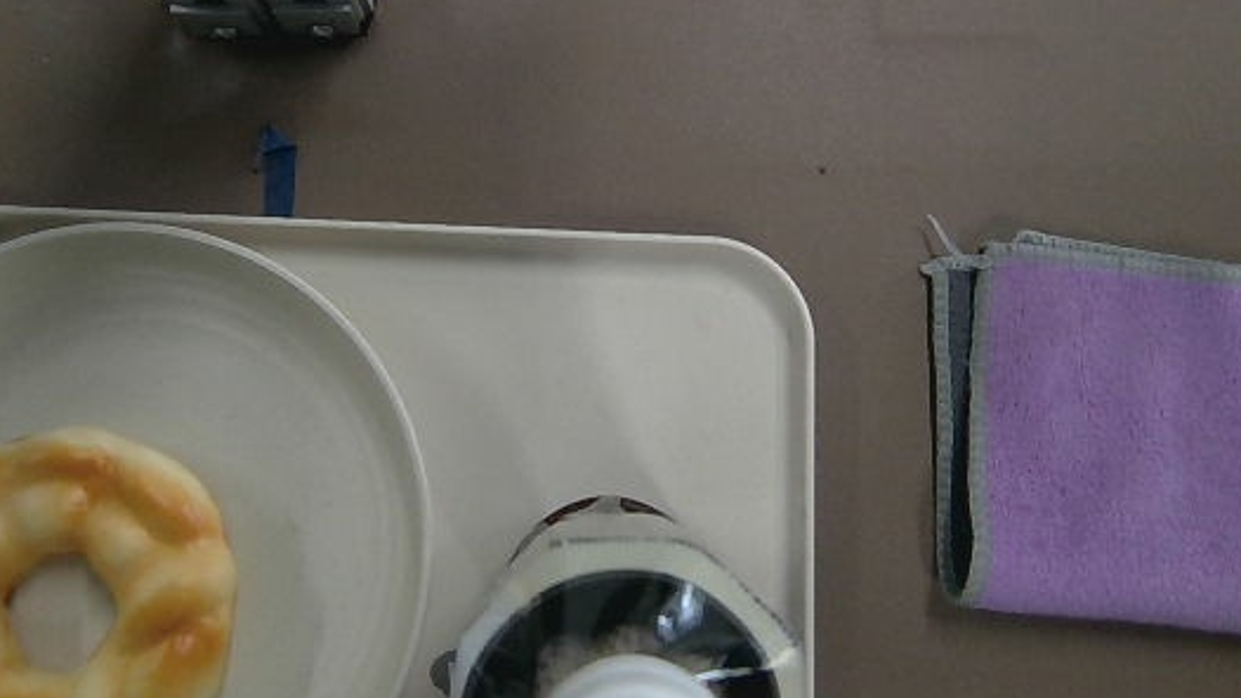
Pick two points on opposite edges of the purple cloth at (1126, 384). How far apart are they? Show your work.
Actual size ≈ 11.7 cm
Edge pixels: (1126, 248), (1126, 621)
Size in the image = 621 - 248 = 373 px
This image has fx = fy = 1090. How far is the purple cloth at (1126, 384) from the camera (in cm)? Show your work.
Depth = focal length × actual size / size in the image = 1090 × 11.7 / 373 = 34.2 cm
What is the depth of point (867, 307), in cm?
36.6
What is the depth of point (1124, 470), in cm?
34.1
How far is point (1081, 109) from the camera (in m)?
0.380
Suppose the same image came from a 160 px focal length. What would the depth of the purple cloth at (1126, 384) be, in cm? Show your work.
Depth = focal length × actual size / size in the image = 160 × 11.7 / 373 = 5.0 cm
